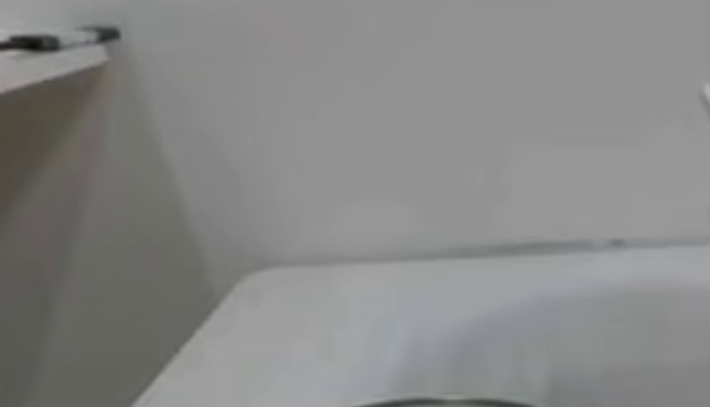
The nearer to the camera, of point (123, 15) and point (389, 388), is point (389, 388).
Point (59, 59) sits 67.8cm from the camera.
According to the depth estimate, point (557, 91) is 65.3cm from the camera.
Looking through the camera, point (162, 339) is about 81.8cm away.
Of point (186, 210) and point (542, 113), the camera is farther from point (186, 210).
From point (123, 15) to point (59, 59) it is 7.8cm.
